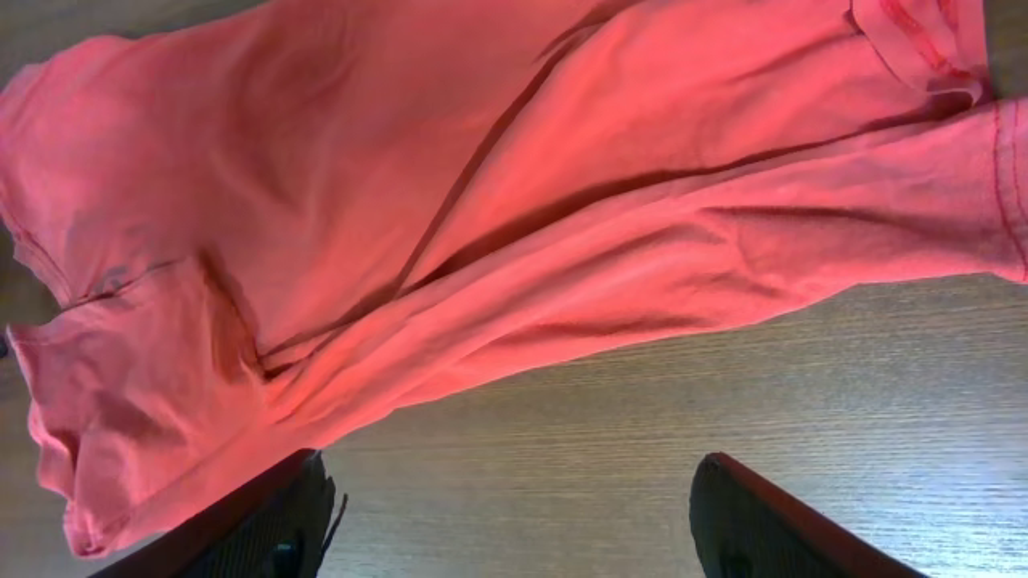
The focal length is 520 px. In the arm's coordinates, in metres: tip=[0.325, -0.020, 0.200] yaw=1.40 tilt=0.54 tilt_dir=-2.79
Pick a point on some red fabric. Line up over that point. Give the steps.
Red fabric: pixel (362, 203)
Going straight down, the gripper lands at: (616, 363)
Error right in the picture: about -0.164 m
Error up in the picture: about 0.099 m
Picture right, in the arm's axes = (cos(yaw), sin(yaw)) = (cos(1.40), sin(1.40)) = (0.170, 0.985)
Picture up, in the arm's axes = (-sin(yaw), cos(yaw)) = (-0.985, 0.170)
Move = error right * picture right + error up * picture up = -0.164 * (0.170, 0.985) + 0.099 * (-0.985, 0.170) = (-0.125, -0.145) m
Goal = tip + move = (0.325, -0.020) + (-0.125, -0.145) = (0.200, -0.165) m
Distance to move = sqrt((-0.125)^2 + (-0.145)^2) = 0.191 m
Lined up already (within 0.02 m)? 0.191 >= 0.02, so no
